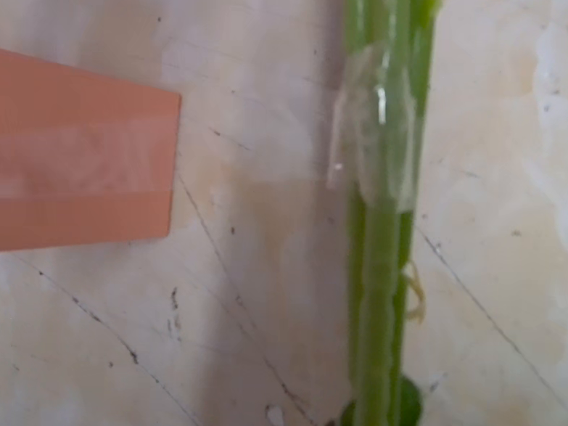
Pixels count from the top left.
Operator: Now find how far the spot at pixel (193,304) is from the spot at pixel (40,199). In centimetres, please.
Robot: Around 5.3 cm.
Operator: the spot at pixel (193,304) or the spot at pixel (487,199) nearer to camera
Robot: The spot at pixel (487,199).
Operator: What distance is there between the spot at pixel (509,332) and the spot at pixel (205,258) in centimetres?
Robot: Around 9.0 cm.
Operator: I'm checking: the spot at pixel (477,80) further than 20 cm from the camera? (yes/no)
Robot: No.
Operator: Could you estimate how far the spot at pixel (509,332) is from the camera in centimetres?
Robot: Around 10.7 cm.
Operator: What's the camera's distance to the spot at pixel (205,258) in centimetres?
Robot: Around 15.7 cm.
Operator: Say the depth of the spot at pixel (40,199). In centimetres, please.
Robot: Around 12.9 cm.
